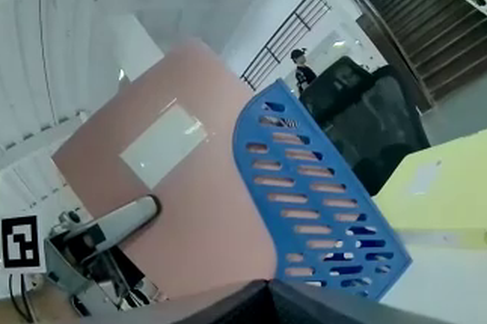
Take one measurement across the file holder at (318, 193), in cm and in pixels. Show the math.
Actual size ~ 11.8 cm
Edges: (268, 231), (351, 173)
Apparent size = sqrt((351 - 268)**2 + (231 - 173)**2) = 101 px
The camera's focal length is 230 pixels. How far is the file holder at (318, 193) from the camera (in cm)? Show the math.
Depth = focal length * actual size / apparent size = 230 * 11.8 / 101 = 26.9 cm
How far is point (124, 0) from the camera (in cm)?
131.8
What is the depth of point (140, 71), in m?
1.445
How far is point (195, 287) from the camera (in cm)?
21.5
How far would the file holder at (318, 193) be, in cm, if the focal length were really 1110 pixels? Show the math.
Depth = focal length * actual size / apparent size = 1110 * 11.8 / 101 = 129.7 cm
